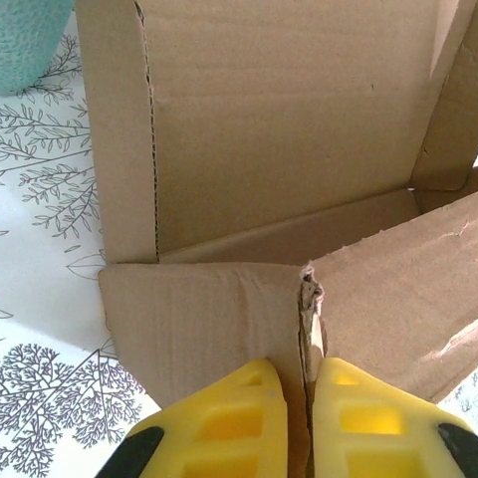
I need the approach-axis distance from the fingertips to the box at x=271, y=119.
A: 0.15 meters B: 0.08 meters C: 0.27 meters
Answer:
A: 0.15 meters
How much up-down offset separates the box at x=271, y=119 from the TCP's approach line in the tool frame?
A: down 0.04 meters B: up 0.04 meters
Answer:
B: up 0.04 meters
Lateral offset direction of the box at x=271, y=119 relative to the TCP: left or right?
A: left B: right
Answer:
A: left
